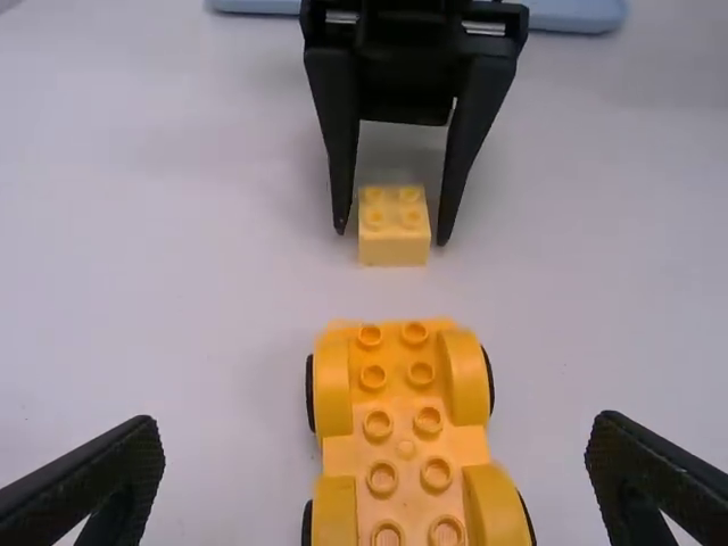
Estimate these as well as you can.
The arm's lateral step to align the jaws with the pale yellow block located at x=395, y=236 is 9 mm to the right.
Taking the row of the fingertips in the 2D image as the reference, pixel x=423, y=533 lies below it.
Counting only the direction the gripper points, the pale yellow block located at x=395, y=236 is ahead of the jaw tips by 116 mm.
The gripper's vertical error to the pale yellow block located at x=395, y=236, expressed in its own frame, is 2 mm up.
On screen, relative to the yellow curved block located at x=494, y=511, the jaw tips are higher.
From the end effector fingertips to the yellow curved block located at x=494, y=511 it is 43 mm.
